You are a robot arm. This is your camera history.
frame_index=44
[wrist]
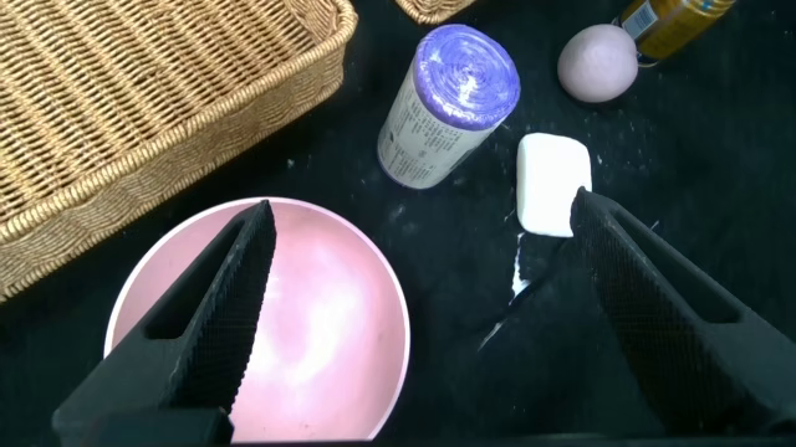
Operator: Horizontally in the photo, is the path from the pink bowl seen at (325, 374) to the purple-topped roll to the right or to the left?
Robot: right
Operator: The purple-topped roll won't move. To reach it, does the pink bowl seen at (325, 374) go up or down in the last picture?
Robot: up
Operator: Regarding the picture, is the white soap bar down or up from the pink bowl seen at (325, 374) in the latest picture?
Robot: up
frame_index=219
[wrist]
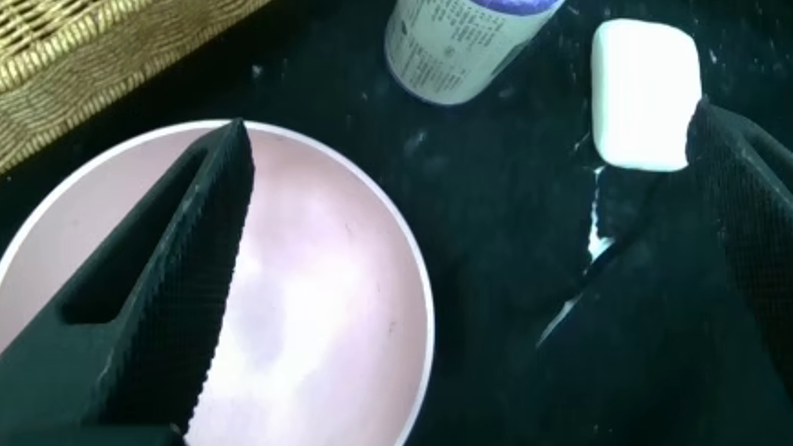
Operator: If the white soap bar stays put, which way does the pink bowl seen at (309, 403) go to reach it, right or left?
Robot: right
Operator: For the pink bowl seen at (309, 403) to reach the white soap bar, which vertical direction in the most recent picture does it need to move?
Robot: up
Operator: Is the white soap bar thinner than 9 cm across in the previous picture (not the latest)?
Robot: Yes.
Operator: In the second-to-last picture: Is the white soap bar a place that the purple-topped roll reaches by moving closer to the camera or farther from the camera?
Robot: farther
